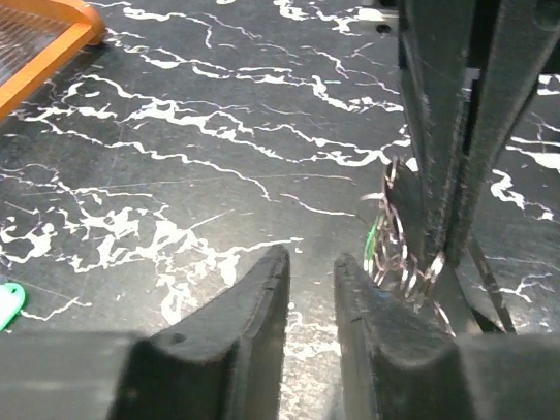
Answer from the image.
Input: Give the lateral move that would center the gripper on the green tag. In cm, please. A rough figure will do.
Output: Left 18 cm
